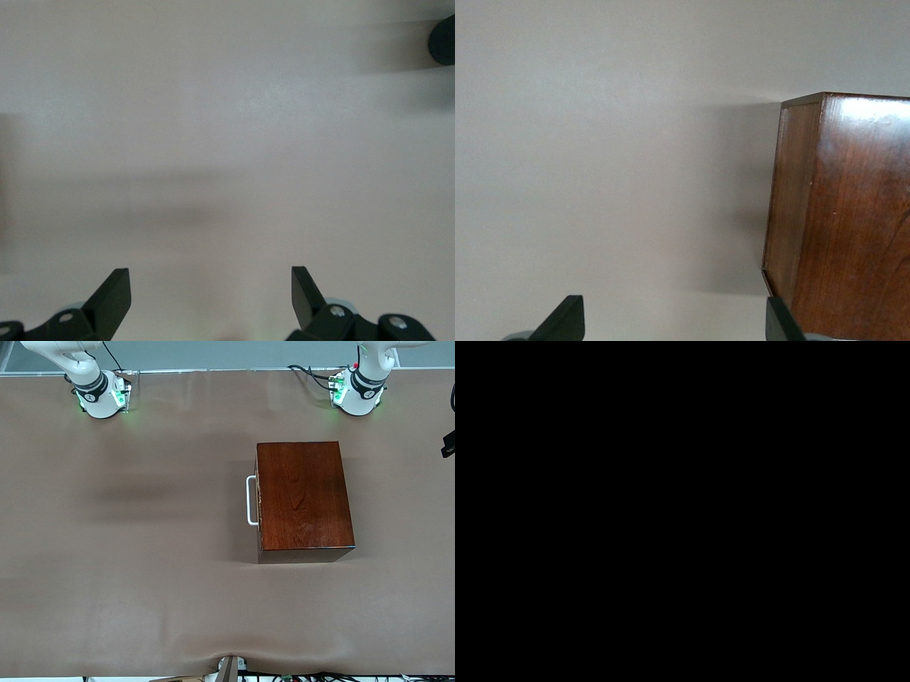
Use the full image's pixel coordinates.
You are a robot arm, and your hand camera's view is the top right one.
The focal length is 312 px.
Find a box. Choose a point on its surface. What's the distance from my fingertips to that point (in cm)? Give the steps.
Where the fingertips would meet: at (674, 313), depth ≈ 16.4 cm
Box: at (868, 217), depth ≈ 40.9 cm
Ahead = object depth − fingertip depth = 40.9 − 16.4 = 24.5 cm
Right of the fingertips ≈ 24.1 cm
Down from the fingertips ≈ -3.3 cm
Straight-line distance = √(ahead² + right² + down²) = √(24.5² + 24.1² + (-3.3)²) = 34.5 cm
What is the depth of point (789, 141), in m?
0.515
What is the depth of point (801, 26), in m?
0.549
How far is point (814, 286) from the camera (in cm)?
43.4
